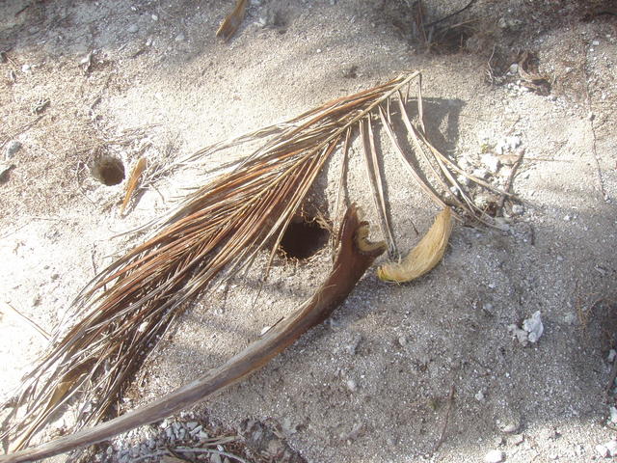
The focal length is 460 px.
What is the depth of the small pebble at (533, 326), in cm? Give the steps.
Opposite edges: (536, 310), (535, 342)
Physical size ≈ 10.1 cm
Size in pixels = √((536 − 535)² + (342 − 310)²) = 32 px
Depth = focal length × physical size / size in pixels = 460 × 10.1 / 32 = 145.2 cm
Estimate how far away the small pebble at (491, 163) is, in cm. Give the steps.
Opposite edges: (480, 161), (500, 161)
Physical size ≈ 7.7 cm
Size in pixels = 500 − 480 = 20 px
Depth = focal length × physical size / size in pixels = 460 × 7.7 / 20 = 177.1 cm
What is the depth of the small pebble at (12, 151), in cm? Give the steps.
Opposite edges: (20, 141), (4, 158)
Physical size ≈ 10.5 cm
Size in pixels = √((20 − 4)² + (158 − 141)²) = 23 px
Depth = focal length × physical size / size in pixels = 460 × 10.5 / 23 = 210.0 cm
